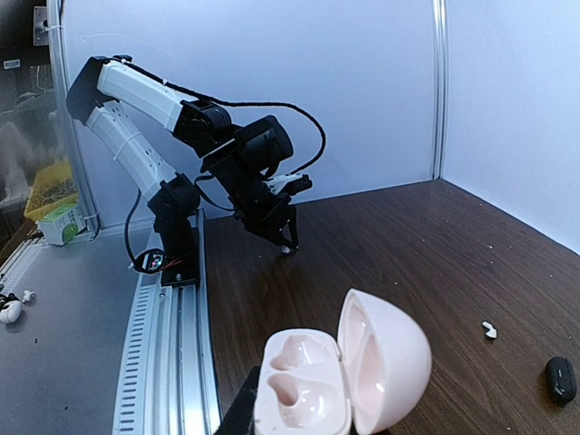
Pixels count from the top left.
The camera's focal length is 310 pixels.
i need the depth for pixel (146, 123)
Reply in plain English.
Answer: I'd estimate 628 mm.
Is pixel (101, 184) or is the open pink charging case at (340, 376) the farther one from the camera? Reply in plain English.
Answer: I think pixel (101, 184).
How far from the camera would you say pixel (144, 48) is? Reply in plain English.
Answer: I'd say 564 mm.
How much farther off is pixel (127, 212) than pixel (111, 336)? Reply in plain English.
Answer: About 331 mm.
How much more distant than pixel (190, 362) is pixel (514, 81)? Reply in plain English.
Answer: Depth difference is 223 mm.
Estimate, in the real 3D scene, the distance from the open pink charging case at (340, 376) to pixel (111, 336). Reply in plain English.
Answer: Best guess: 434 mm.
For the log: distance between pixel (127, 212) and pixel (190, 362)? Reply in plain English.
Answer: 508 mm or so.
